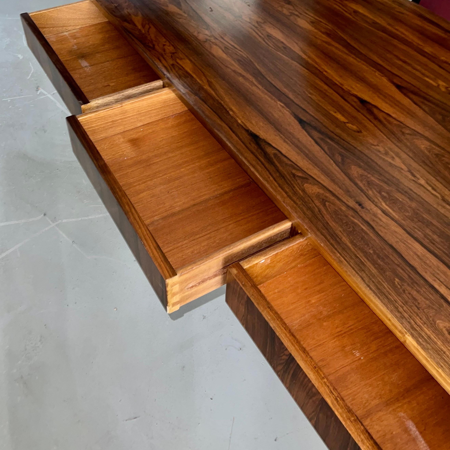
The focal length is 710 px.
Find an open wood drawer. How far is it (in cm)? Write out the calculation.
Pixel: (174, 195)
Opposite edges: (102, 110), (232, 260)
Size in pixels = sqrt((232 - 102)^2 + (260 - 110)^2) = 198 px
True size: about 45.7 cm
Depth = focal length * true size / size in pixels = 710 * 45.7 / 198 = 163.9 cm
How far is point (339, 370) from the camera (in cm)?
142.3
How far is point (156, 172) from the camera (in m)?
1.70
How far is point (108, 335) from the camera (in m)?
2.00
